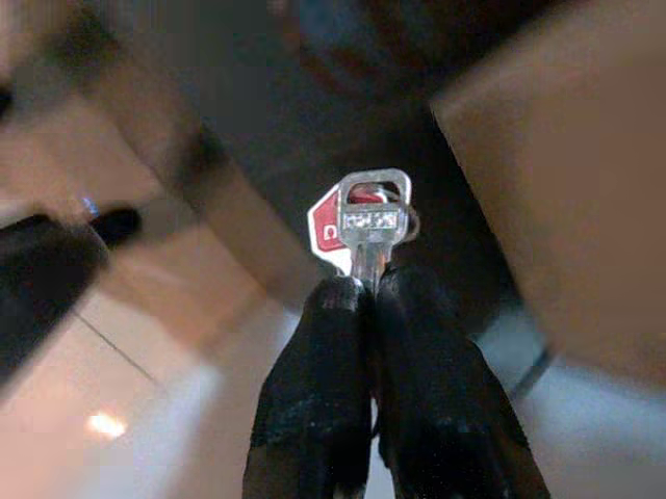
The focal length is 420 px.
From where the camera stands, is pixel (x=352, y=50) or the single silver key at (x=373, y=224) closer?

the single silver key at (x=373, y=224)

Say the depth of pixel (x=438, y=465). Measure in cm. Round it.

6 centimeters

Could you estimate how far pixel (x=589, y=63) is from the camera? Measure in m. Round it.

0.16 meters

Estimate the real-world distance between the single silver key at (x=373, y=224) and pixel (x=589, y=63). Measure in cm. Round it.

12 centimeters

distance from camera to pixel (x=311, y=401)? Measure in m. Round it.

0.06 meters

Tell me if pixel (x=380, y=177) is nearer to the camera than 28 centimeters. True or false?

true

